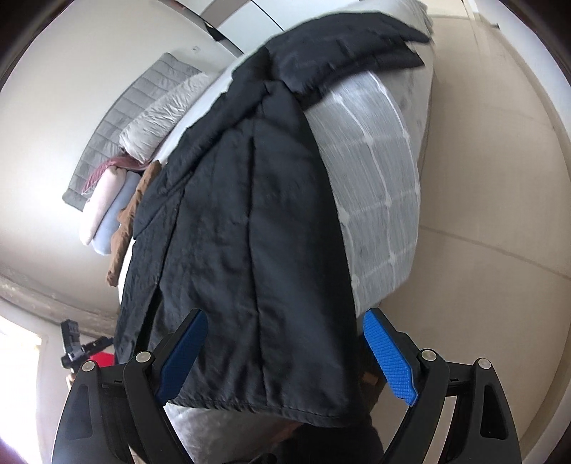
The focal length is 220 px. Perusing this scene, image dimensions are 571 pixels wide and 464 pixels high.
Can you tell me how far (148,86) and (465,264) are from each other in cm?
257.7

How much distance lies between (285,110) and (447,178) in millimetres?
579

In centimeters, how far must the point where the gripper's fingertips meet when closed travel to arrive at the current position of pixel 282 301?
2.6

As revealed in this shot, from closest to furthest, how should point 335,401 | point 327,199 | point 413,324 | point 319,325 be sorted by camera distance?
point 335,401 < point 319,325 < point 327,199 < point 413,324

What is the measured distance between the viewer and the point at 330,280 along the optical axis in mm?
149

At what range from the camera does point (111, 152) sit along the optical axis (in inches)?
52.75

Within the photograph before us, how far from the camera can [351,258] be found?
218 millimetres

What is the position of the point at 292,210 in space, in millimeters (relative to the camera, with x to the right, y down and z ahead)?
(4, -32, 175)

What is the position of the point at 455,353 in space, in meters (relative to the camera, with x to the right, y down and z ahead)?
(0.399, 0.244, 0.367)

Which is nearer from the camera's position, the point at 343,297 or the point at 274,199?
the point at 343,297

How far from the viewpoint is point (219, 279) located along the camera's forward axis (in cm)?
19.4

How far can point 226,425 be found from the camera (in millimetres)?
184

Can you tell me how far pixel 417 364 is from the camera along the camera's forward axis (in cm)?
6.2

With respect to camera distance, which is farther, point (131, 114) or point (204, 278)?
point (131, 114)

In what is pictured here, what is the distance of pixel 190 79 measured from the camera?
123.5 centimetres

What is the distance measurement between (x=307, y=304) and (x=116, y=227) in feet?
5.239

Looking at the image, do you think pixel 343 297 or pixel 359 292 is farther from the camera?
pixel 359 292

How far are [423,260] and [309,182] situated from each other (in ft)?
1.576

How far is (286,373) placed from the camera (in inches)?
5.38

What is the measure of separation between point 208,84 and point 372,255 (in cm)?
175.9

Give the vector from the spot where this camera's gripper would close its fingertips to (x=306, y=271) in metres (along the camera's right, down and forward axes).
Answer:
(0.012, -0.022, 0.024)

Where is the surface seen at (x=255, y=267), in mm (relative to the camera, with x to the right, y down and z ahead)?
(-25, 14, 175)

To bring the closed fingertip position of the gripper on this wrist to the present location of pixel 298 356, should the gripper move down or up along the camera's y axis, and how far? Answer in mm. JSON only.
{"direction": "down", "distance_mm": 35}

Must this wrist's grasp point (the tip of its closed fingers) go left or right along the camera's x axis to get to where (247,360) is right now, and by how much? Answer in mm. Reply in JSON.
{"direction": "left", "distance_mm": 32}

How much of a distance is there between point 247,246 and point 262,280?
3.6 cm

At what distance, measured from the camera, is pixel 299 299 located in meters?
0.149

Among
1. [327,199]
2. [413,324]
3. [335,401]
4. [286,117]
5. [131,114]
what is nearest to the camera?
[335,401]
